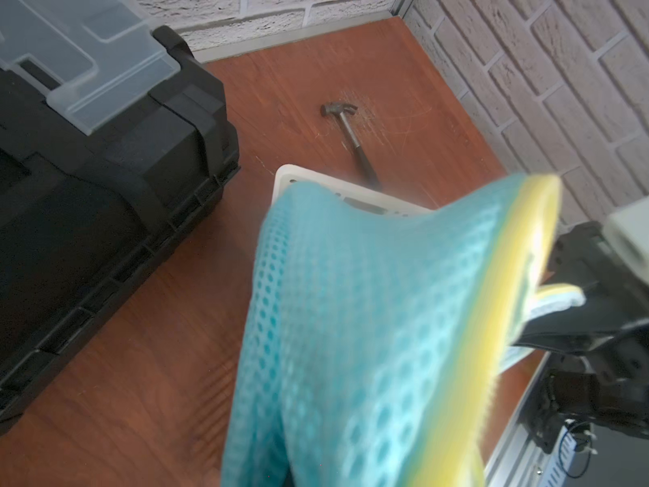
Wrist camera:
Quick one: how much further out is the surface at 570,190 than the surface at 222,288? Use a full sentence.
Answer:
In this image, the surface at 570,190 is behind the surface at 222,288 by roughly 22.9 cm.
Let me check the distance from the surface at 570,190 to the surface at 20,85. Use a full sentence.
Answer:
The surface at 20,85 lies at a distance from the surface at 570,190 of about 80.8 cm.
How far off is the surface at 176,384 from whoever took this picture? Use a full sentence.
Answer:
From the lens, the surface at 176,384 is about 29.9 cm away.
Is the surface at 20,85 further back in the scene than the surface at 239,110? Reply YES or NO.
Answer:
NO.
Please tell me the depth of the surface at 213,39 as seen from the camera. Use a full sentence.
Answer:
From the look of it, the surface at 213,39 is 44.8 cm from the camera.
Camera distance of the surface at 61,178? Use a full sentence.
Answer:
The surface at 61,178 lies at roughly 16.1 cm from the camera.
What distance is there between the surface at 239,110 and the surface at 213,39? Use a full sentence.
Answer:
The estimated distance from the surface at 213,39 to the surface at 239,110 is 12.3 cm.
